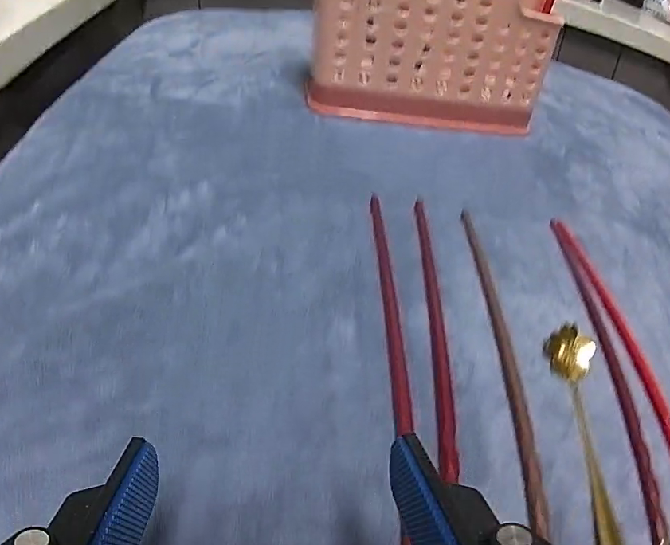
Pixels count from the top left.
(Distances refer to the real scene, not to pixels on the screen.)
Straight-line distance, the point at 55,383 to the point at 439,126: 31 centimeters.
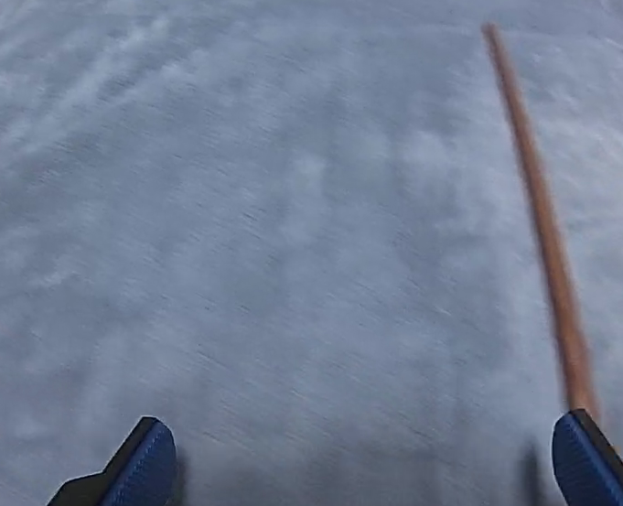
Straight-line distance, the point at 263,489 to the point at 509,461: 6 centimeters.
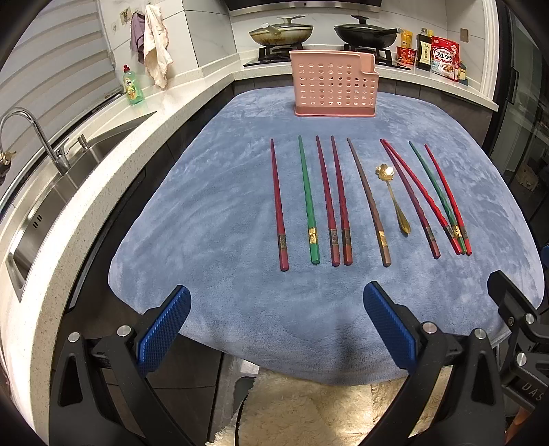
Straight-line distance, the point at 188,184 to the point at 242,150: 11 centimeters.
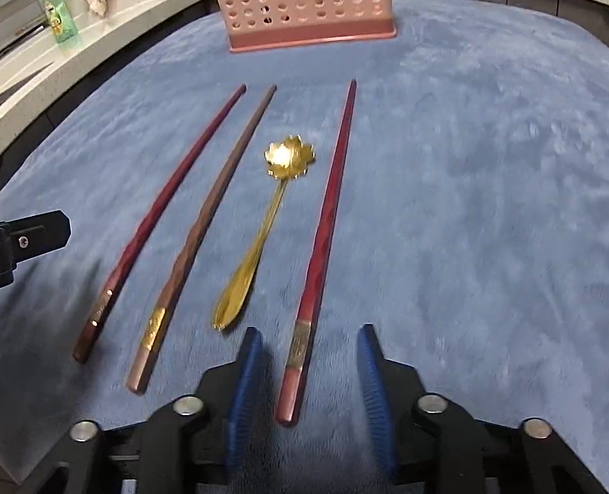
Straight-line distance, the point at 133,188 to the point at 288,402: 18 centimeters.
